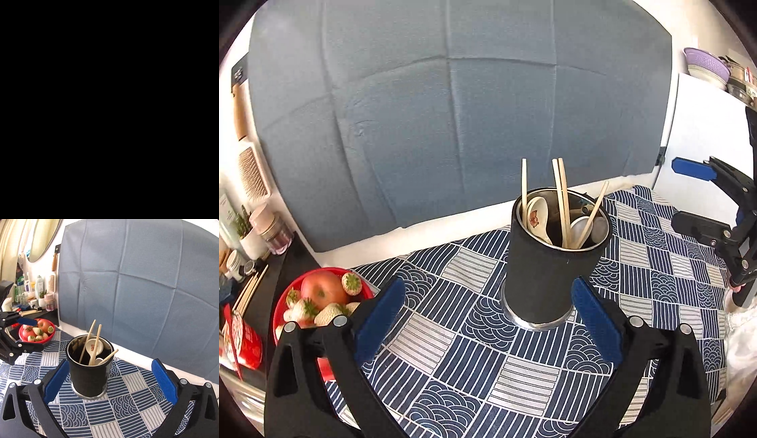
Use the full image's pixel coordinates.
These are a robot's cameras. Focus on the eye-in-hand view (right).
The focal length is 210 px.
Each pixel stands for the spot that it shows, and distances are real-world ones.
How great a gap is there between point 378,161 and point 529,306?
32.6 centimetres

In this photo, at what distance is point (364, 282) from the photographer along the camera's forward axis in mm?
249

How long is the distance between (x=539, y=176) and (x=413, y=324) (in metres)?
0.395

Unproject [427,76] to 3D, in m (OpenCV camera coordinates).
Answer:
(-0.092, -0.221, 0.258)

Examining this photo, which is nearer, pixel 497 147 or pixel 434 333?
pixel 434 333

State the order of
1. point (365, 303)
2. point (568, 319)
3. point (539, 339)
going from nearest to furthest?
point (365, 303) → point (539, 339) → point (568, 319)

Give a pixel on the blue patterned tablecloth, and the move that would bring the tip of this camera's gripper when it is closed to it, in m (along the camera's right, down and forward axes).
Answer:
(455, 337), offset (-0.044, 0.127, 0.119)

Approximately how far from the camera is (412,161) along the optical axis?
0.338 m

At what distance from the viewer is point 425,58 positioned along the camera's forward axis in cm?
23.7

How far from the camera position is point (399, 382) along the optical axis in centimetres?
18.9

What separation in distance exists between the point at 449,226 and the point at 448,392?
12.16 inches

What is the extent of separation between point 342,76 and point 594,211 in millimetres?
400

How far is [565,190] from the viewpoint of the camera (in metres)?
0.201

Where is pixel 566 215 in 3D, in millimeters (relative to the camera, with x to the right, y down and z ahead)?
(85, -4, 212)

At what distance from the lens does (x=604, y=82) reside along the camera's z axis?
35.2 centimetres

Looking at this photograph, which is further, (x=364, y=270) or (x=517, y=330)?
(x=364, y=270)

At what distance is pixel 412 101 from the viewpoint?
275 millimetres

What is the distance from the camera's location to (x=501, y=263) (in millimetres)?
353

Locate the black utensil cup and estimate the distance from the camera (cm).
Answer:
[550, 266], 17.5 cm
